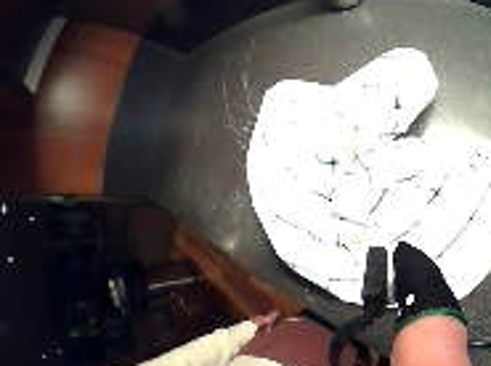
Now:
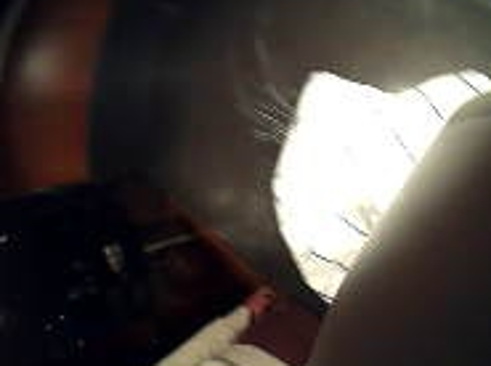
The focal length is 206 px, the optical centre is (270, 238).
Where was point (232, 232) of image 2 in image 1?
[219, 233]
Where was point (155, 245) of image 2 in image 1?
[158, 284]
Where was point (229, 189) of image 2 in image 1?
[218, 194]
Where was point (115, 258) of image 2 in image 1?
[117, 292]
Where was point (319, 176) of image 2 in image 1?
[278, 151]
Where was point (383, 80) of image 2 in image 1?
[328, 77]
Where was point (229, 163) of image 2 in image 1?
[219, 172]
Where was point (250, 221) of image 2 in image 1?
[235, 218]
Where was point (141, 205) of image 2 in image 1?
[148, 246]
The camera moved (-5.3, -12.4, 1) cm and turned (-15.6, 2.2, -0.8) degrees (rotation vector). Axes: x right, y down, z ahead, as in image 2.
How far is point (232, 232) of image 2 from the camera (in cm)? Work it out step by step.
In image 1: (219, 233)
Lens distortion: small
With the camera's turn undone = (219, 233) rotated by (15.6, -2.2, 0.8) degrees = (208, 174)
Shift in y = 174 - 232 = -58 px
Pixels from centre = 174 - 238 = -64 px
Depth = (focal length * move down - pixels from centre * move ahead) / shift = (206 * (-12.4) - (-64) * 1) / (-58) = (-2554.4 - (-64)) / (-58) = -2490.4 / (-58) = 42.9 cm
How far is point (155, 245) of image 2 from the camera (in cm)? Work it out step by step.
In image 1: (158, 284)
Lens distortion: too large to triangulate
Depth: about 178.7 cm
